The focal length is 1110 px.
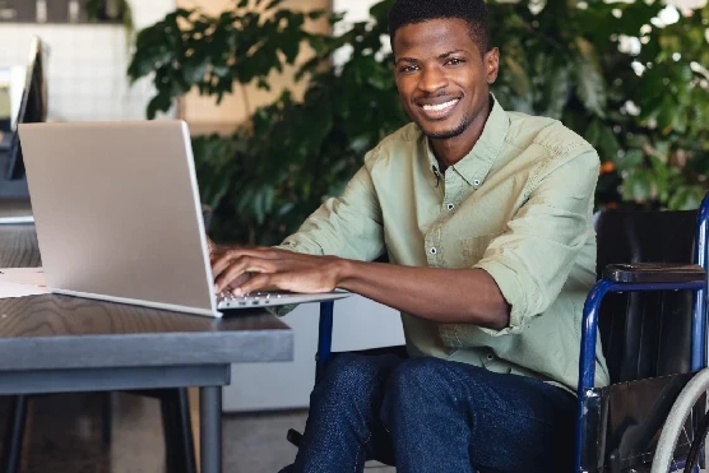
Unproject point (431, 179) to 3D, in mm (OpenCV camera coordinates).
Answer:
(124, -92, 1791)

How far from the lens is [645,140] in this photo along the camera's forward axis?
11.6 ft

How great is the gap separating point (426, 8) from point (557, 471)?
27.2 inches

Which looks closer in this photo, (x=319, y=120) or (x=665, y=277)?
(x=665, y=277)

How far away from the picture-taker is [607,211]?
6.26 feet

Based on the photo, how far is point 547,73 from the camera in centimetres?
326

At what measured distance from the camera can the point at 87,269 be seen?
128 centimetres

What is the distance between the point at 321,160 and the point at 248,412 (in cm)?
82

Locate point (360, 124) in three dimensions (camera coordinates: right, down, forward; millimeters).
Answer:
(16, -313, 3093)

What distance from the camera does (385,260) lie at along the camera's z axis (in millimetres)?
1939

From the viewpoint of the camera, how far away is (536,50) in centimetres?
329

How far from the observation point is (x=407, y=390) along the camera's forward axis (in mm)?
1416

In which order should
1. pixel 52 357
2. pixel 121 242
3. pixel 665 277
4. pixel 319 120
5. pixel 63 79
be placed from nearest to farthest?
pixel 52 357 < pixel 121 242 < pixel 665 277 < pixel 319 120 < pixel 63 79

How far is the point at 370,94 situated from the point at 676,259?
1490mm

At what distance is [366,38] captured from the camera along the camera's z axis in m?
3.30

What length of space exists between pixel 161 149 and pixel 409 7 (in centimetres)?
67

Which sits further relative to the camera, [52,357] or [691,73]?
[691,73]

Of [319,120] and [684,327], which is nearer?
[684,327]

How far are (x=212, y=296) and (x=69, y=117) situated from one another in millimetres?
5742

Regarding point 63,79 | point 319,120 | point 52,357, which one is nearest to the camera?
point 52,357

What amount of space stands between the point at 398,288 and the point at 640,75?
2.25 meters

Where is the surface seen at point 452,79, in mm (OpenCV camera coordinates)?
(145, -234, 1657)

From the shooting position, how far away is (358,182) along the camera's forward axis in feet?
6.14
